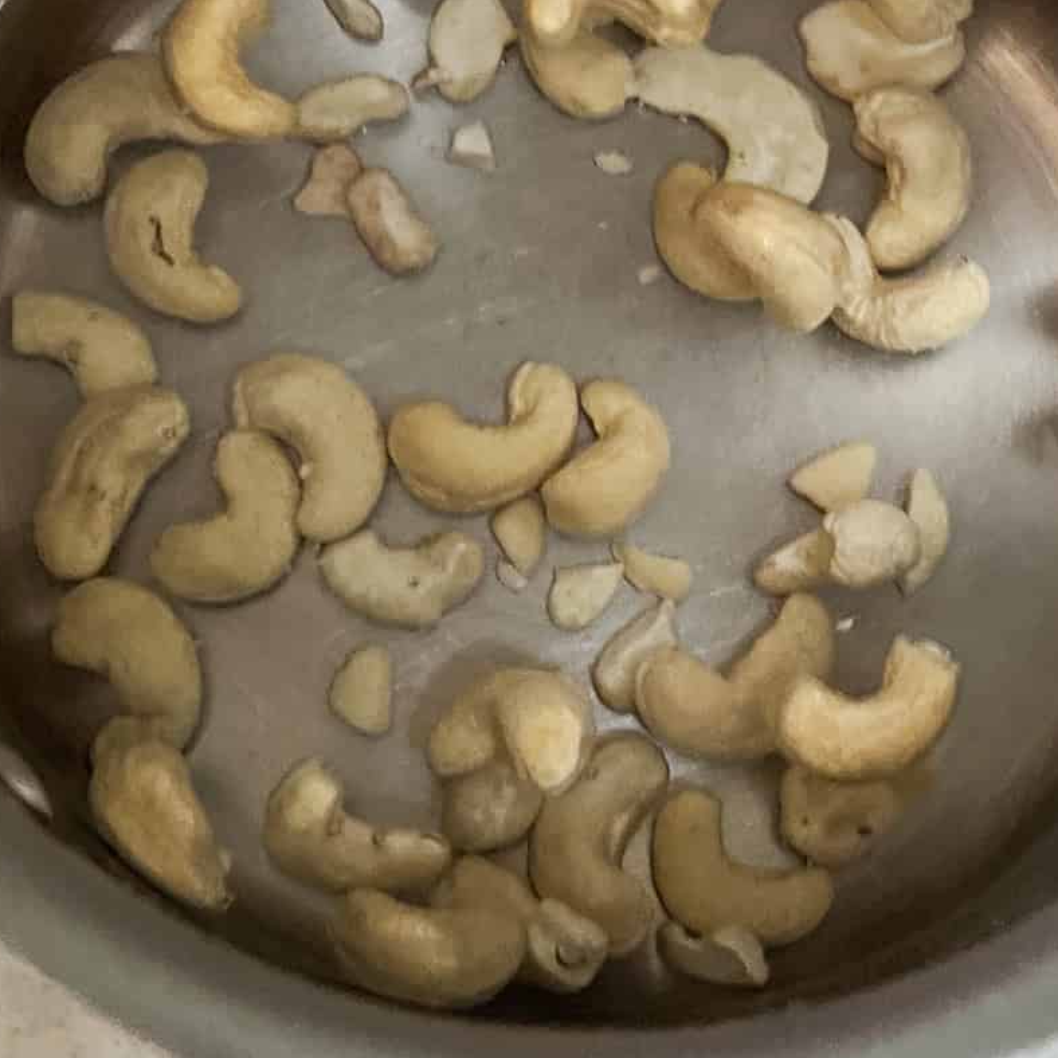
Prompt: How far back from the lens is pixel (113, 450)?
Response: 0.313 m

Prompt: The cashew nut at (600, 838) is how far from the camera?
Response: 0.304 m

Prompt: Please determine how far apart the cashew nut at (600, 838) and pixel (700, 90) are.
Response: 0.095 m

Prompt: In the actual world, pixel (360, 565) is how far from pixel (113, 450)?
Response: 0.032 m

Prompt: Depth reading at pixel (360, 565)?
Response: 0.317 m

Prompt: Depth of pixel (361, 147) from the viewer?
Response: 0.339 m

